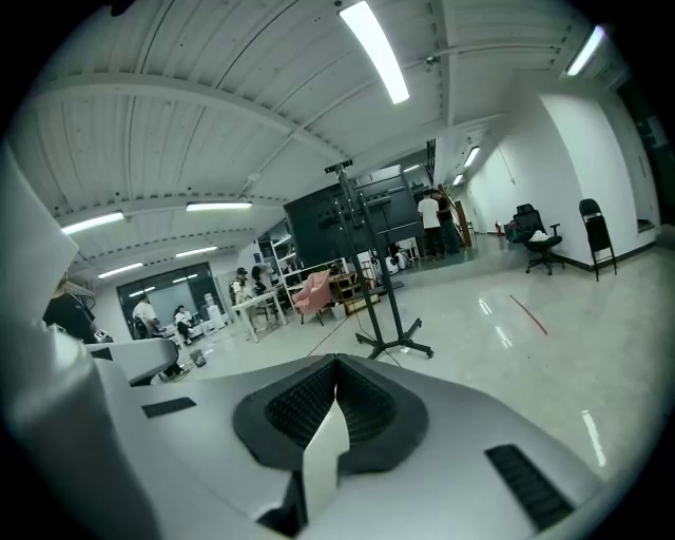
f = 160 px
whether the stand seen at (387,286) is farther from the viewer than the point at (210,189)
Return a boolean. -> false
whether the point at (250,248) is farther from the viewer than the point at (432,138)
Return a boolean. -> true
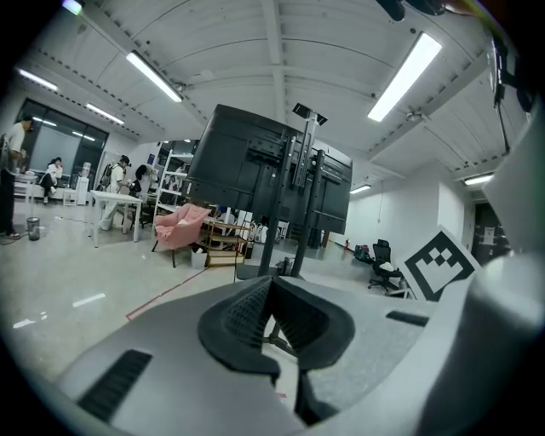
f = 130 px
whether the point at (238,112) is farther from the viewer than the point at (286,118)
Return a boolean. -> false
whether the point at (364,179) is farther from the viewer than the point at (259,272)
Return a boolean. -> true
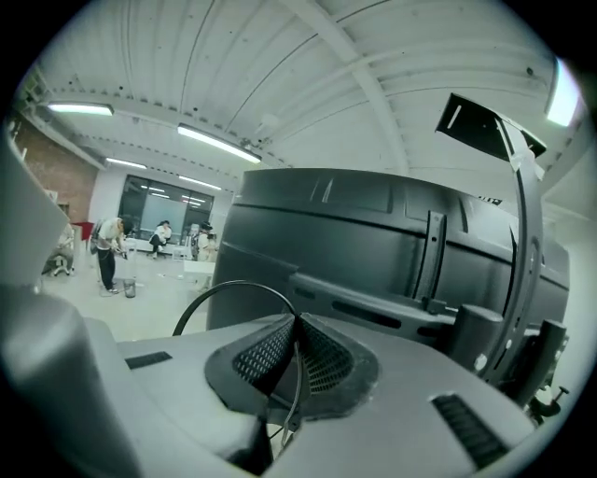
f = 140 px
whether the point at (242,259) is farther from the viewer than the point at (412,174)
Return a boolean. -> false
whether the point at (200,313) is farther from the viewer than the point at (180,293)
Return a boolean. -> false
